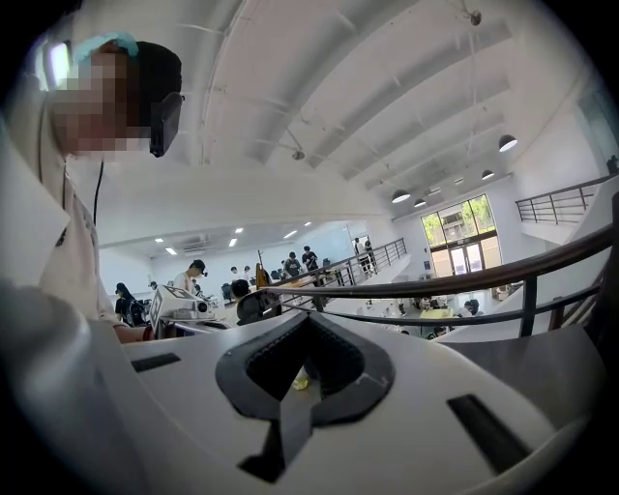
how far between the surface at (362, 275) and the surface at (393, 183)
Measure in m. No need to be exact. Digits only.

3.6

how far between the surface at (196, 146) and the surface at (309, 211)
Measure in m. No need to be exact. Digits only.

2.5

how far between the surface at (380, 130) and the surface at (311, 209)
Measure in m. No need to be exact. Digits only.

2.5

which one closer to camera, the surface at (311, 209) or the surface at (393, 183)?

surface at (311, 209)

Depth ordering question: the surface at (309, 211) in front of the surface at (196, 146) relative to the camera? Write 1 for yes and 0 for no.

0

distance from camera to the surface at (362, 275) in m? No need to be exact. Digits only.

4.4

Estimate the distance from the camera to the surface at (380, 130). Measure in m. No need to be exact. Digits only.

2.7

What's the z-distance of the surface at (403, 144) from the camera in m? No need to be exact. Digits only.

2.9

